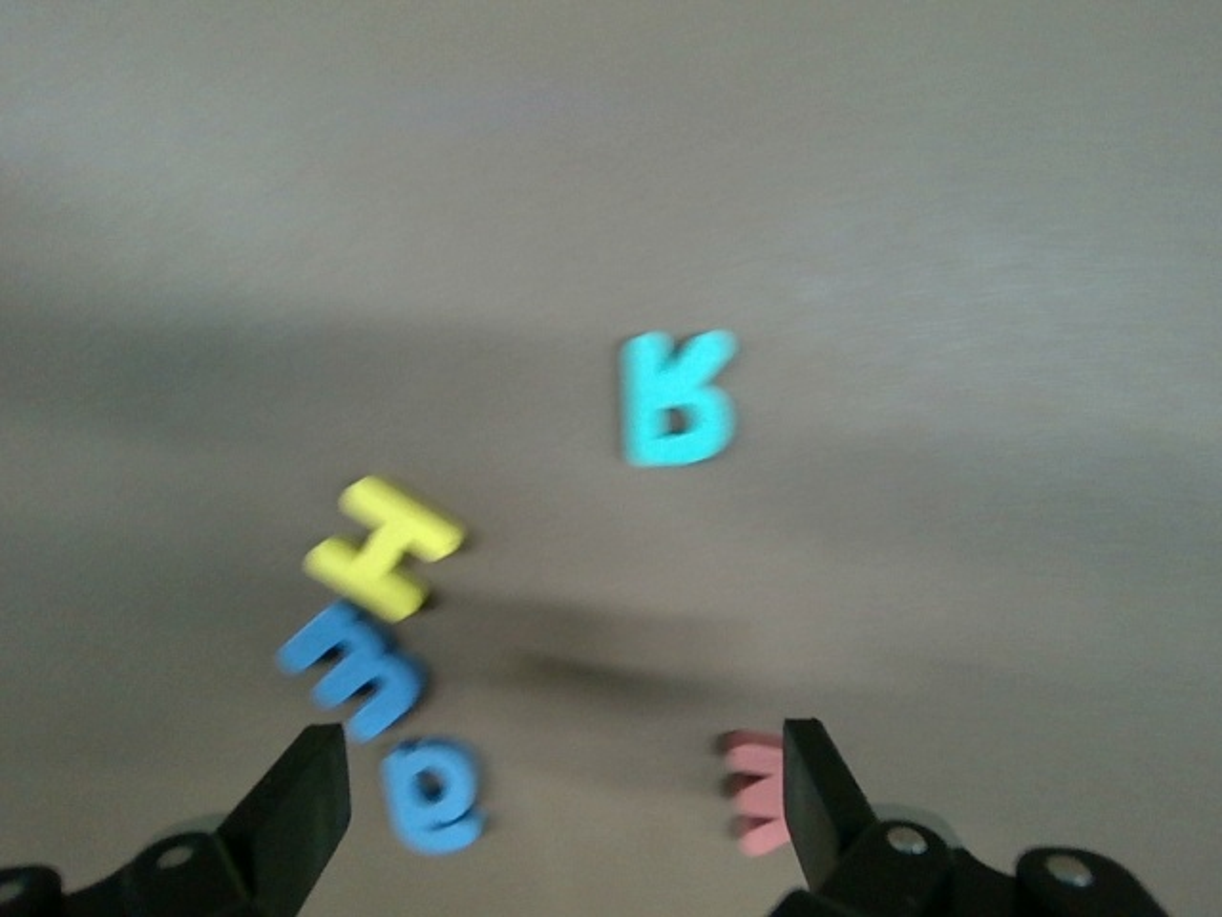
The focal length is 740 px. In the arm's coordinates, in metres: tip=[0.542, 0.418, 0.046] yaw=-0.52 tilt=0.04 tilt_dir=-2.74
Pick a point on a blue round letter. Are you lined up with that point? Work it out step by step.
Blue round letter: at (436, 797)
Spot straight below the gripper: (580, 645)
Offset right in the picture: about -0.042 m
Offset up in the picture: about -0.045 m
Picture right, in the arm's axes = (cos(yaw), sin(yaw)) = (cos(-0.52), sin(-0.52)) = (0.868, -0.497)
Picture up, in the arm's axes = (-sin(yaw), cos(yaw)) = (0.497, 0.868)
Move = offset right * picture right + offset up * picture up = -0.042 * (0.868, -0.497) + (-0.045) * (0.497, 0.868) = (-0.059, -0.018) m
New position = tip + move = (0.542, 0.418) + (-0.059, -0.018) = (0.483, 0.400) m
Length of the move = sqrt((-0.059)^2 + (-0.018)^2) = 0.062 m
Lined up (within 0.02 m)? 0.062 >= 0.02, so no
